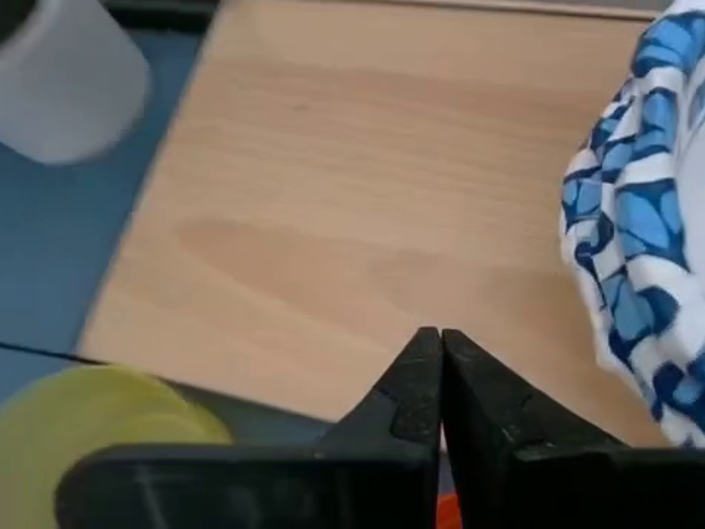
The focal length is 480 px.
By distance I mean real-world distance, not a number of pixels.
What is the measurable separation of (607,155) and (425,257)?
0.312 ft

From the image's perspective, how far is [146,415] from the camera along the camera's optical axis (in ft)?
0.80

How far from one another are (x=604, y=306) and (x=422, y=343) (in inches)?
2.39

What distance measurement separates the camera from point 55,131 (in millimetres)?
306

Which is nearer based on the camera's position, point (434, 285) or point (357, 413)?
point (357, 413)

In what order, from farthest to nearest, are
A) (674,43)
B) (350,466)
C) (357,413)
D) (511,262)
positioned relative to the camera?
(511,262)
(674,43)
(357,413)
(350,466)

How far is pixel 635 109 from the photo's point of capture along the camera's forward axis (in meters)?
0.13

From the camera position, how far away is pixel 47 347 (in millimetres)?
308

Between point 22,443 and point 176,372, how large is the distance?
0.08 meters

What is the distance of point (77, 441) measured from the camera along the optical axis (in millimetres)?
245

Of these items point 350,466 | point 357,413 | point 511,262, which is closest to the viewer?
point 350,466

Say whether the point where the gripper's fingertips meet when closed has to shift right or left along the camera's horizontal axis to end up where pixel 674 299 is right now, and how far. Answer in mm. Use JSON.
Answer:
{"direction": "right", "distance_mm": 53}

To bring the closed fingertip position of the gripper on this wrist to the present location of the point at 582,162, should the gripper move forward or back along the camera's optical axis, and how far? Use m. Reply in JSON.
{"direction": "forward", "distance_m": 0.035}

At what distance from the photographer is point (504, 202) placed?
0.21 metres

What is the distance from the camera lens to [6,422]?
235 millimetres

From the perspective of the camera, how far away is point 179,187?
0.27 metres

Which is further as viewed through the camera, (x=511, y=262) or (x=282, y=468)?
(x=511, y=262)

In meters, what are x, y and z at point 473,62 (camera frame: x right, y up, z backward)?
(0.064, 0.106, -0.245)

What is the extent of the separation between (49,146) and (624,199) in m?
0.34

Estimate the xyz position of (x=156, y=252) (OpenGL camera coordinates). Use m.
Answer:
(-0.103, 0.007, -0.259)

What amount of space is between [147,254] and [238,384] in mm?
93

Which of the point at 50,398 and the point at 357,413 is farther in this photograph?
the point at 50,398

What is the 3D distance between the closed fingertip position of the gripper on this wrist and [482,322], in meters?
0.09

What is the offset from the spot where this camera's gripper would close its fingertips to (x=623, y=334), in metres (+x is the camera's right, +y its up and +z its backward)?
(0.050, 0.001, -0.009)

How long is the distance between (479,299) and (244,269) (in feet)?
0.38

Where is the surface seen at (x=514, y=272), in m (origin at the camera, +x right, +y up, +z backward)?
(0.069, -0.003, -0.197)

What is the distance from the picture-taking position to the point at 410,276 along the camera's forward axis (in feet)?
0.69
